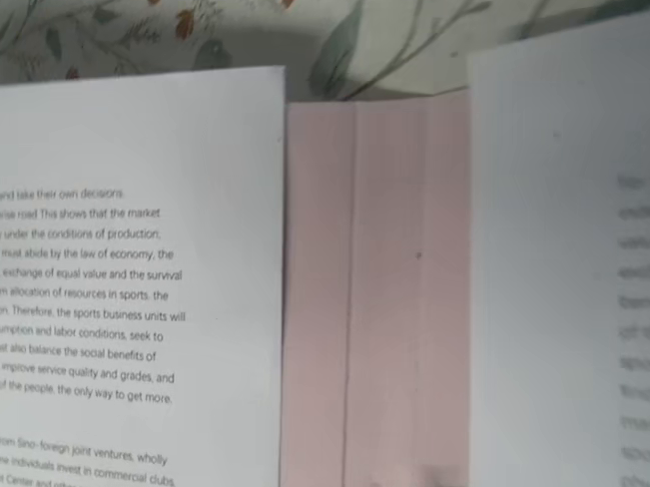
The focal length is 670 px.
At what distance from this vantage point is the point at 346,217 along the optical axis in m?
0.214

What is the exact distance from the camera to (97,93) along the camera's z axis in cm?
22.5

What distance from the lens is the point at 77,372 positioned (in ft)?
0.727

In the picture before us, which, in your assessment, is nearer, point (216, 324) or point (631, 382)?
point (631, 382)

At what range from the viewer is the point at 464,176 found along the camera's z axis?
0.197 metres

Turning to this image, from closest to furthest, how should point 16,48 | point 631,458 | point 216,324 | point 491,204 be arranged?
1. point 631,458
2. point 491,204
3. point 216,324
4. point 16,48

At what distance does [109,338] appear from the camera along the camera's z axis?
0.220m

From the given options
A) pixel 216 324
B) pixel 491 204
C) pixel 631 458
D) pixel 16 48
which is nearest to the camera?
pixel 631 458

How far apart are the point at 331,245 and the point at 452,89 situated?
54 mm

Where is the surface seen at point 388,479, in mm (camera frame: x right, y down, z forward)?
(17, 65, 202)

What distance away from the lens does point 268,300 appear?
0.213m

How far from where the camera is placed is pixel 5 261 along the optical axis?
0.227 metres

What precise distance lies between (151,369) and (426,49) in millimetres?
126

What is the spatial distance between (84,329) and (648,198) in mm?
167

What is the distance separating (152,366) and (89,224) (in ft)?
0.169

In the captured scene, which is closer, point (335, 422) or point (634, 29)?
point (634, 29)

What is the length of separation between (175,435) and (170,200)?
73 millimetres

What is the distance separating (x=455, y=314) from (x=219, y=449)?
83 mm

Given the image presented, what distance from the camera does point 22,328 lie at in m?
0.225

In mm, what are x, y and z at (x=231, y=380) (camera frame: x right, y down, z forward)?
(-31, 42, 214)

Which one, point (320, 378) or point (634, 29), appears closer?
point (634, 29)

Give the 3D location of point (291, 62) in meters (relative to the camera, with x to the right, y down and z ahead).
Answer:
(-0.014, -0.058, 0.238)

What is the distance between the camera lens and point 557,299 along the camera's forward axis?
18.2 centimetres
